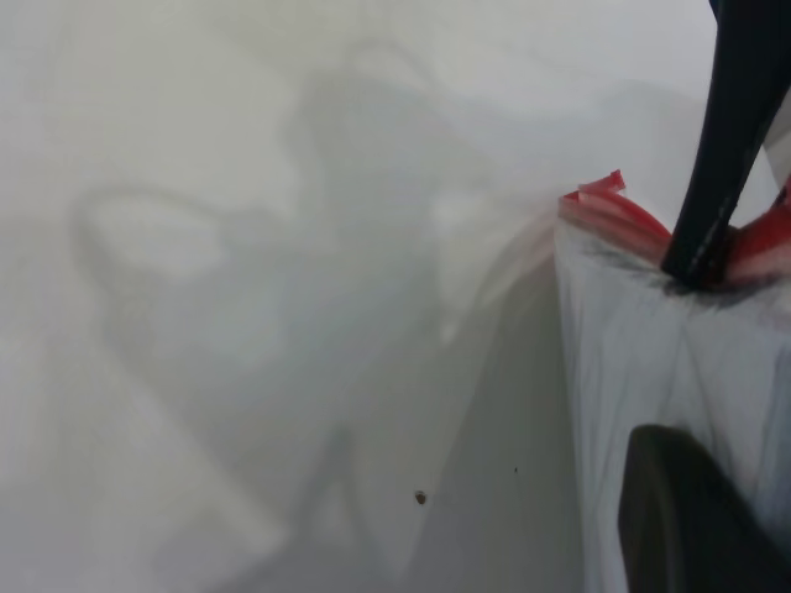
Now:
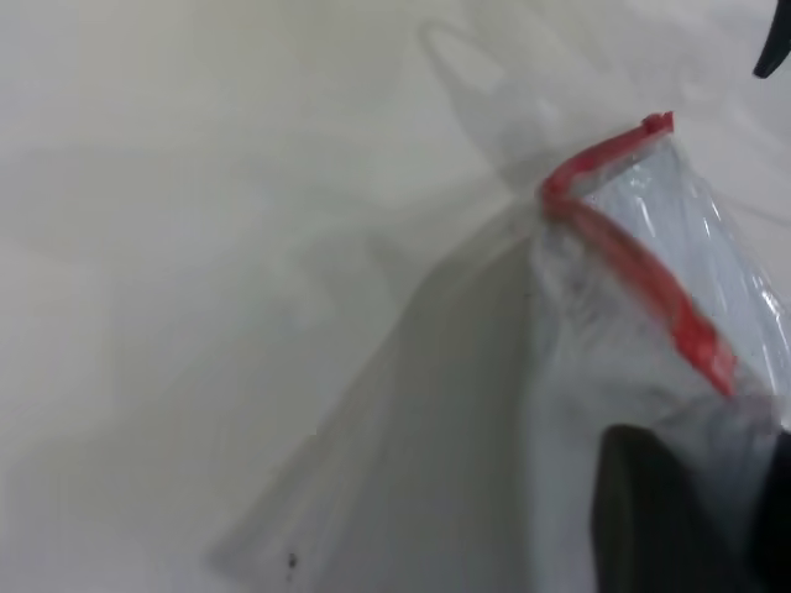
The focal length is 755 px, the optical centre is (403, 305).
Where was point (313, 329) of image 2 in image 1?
out of view
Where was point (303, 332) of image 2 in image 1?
out of view
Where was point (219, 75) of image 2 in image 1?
[9, 305]
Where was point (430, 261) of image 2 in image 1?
[291, 481]
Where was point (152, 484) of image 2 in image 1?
out of view
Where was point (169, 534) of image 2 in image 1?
out of view
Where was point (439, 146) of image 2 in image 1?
[295, 328]
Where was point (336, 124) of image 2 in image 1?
[164, 331]
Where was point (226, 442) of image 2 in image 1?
out of view
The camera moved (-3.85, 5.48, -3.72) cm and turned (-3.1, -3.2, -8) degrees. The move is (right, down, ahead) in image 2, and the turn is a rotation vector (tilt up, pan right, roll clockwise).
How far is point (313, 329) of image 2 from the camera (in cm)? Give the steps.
Match in image 1: out of view, so can't triangulate
Depth ≈ 24.3 cm
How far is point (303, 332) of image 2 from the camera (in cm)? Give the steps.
Match in image 1: out of view, so can't triangulate
Depth ≈ 24.1 cm
